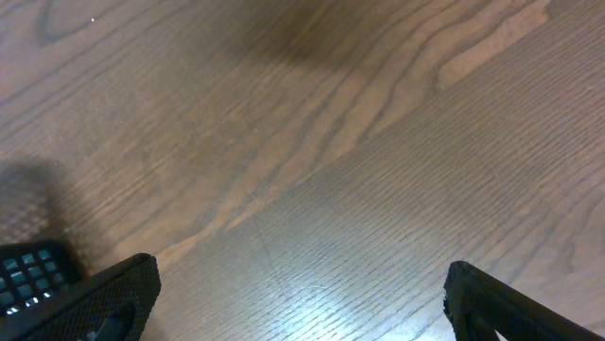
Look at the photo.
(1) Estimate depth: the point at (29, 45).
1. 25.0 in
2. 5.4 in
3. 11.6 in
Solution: 3. 11.6 in
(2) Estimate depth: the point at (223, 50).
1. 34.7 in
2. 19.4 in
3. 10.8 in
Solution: 3. 10.8 in
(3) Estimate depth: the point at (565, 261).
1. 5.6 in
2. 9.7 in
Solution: 2. 9.7 in
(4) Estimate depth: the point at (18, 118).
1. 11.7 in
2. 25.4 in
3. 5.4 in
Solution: 1. 11.7 in
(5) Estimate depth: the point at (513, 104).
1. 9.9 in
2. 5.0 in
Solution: 1. 9.9 in
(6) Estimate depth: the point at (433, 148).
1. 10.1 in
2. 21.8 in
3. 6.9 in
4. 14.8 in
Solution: 1. 10.1 in
